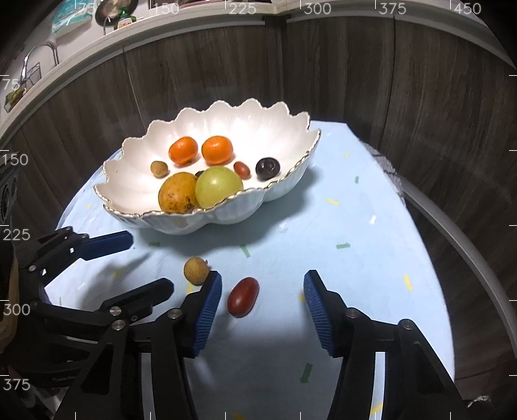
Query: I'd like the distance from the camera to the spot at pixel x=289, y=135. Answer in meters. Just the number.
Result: 0.254
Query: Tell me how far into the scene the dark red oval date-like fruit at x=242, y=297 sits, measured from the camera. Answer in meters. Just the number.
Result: 0.137
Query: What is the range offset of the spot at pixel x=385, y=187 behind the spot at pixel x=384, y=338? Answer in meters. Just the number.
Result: 0.154
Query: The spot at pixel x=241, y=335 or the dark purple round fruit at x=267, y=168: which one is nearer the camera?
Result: spot at pixel x=241, y=335
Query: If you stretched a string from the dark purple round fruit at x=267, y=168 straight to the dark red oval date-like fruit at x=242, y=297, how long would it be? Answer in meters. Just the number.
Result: 0.144
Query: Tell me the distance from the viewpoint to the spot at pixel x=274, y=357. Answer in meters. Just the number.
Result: 0.116
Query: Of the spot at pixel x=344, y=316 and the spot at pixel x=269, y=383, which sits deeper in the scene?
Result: spot at pixel x=269, y=383
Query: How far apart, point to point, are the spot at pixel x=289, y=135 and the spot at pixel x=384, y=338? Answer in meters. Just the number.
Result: 0.256
